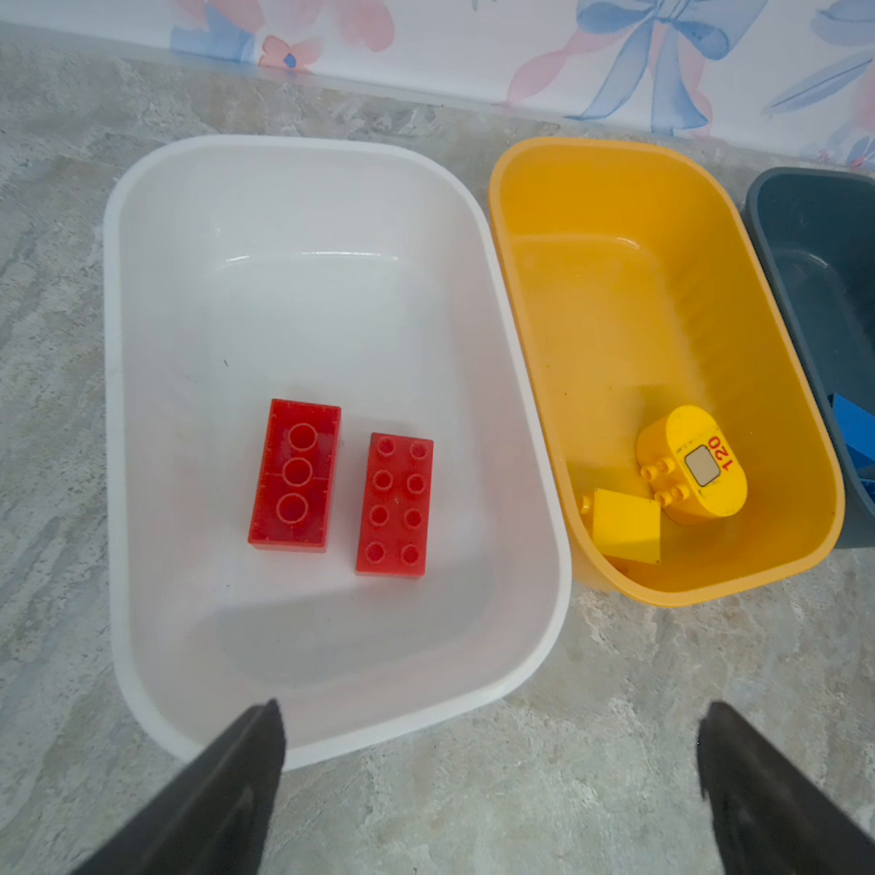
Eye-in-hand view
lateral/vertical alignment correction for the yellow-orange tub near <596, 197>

That's 2.9 in to the right and 3.2 in up.

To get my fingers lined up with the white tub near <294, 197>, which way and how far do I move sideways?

3.8 in to the left or so.

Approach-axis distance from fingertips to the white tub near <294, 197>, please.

8.7 in.

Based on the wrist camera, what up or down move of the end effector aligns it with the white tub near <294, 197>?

3.2 in up in the wrist view.

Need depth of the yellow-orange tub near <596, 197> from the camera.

12.5 in.

